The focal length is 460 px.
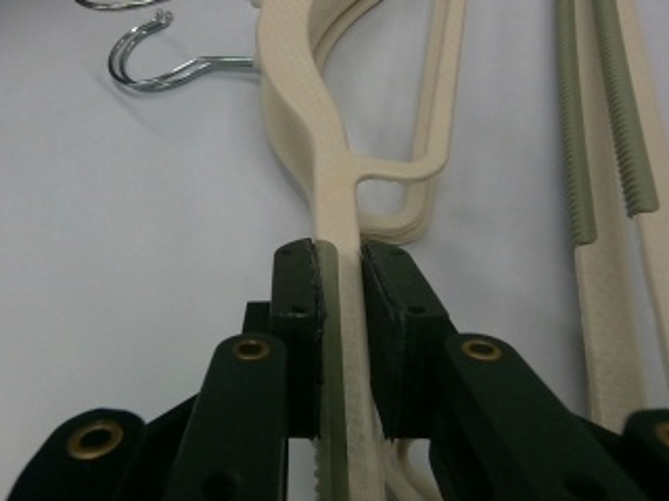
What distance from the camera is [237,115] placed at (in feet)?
0.61

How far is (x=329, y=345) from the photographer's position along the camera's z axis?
8.4 cm

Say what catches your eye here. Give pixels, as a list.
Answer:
- top hanger (329, 178)

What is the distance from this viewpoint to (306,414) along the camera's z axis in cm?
7.5

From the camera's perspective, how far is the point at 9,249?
0.535ft

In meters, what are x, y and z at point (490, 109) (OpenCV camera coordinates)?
(0.058, -0.053, 0.175)

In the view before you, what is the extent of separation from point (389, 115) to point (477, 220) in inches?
2.17

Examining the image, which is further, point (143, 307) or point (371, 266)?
point (143, 307)

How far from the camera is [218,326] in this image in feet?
0.47

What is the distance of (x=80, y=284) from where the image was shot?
15.3cm

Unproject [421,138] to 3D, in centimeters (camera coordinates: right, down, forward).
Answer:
(3.1, -4.0, 16.6)

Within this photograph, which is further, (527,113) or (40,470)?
(527,113)

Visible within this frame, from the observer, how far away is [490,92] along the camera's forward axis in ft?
0.59

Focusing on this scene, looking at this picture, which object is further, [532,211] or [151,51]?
[151,51]

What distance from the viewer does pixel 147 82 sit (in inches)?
7.79

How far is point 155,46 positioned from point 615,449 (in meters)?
0.23

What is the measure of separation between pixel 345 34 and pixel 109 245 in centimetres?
13.5

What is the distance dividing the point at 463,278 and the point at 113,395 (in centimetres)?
11.3
